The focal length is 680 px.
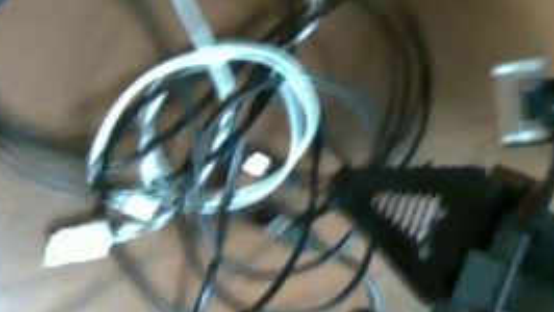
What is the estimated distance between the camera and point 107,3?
30.9cm

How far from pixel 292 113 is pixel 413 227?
0.096 meters

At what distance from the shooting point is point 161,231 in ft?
1.151

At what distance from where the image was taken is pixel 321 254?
41.9cm

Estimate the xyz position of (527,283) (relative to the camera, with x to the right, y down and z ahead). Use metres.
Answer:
(0.113, 0.058, 0.294)

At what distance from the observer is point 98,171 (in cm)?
32.5

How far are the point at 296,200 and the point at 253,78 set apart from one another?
0.273ft

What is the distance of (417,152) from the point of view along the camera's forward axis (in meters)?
0.452

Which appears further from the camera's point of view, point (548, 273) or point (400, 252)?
point (400, 252)

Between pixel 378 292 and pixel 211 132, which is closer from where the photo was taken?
pixel 211 132

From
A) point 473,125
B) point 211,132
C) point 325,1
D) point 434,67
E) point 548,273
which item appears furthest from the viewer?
point 473,125

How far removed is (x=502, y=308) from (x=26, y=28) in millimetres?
235

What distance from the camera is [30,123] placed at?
0.995ft

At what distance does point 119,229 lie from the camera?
0.337 m

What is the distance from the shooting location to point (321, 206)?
40.8 cm

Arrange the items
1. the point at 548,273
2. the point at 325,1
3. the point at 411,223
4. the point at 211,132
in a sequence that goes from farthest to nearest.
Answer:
the point at 325,1 → the point at 211,132 → the point at 411,223 → the point at 548,273

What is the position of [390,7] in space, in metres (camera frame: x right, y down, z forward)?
(0.070, -0.092, 0.408)

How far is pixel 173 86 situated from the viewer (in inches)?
13.13

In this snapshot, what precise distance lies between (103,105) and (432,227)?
158mm

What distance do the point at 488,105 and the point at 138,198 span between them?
0.273 m

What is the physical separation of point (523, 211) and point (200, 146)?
15.8 cm

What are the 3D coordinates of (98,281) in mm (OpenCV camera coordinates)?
(-78, 57, 338)

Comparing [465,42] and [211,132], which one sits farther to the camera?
[465,42]
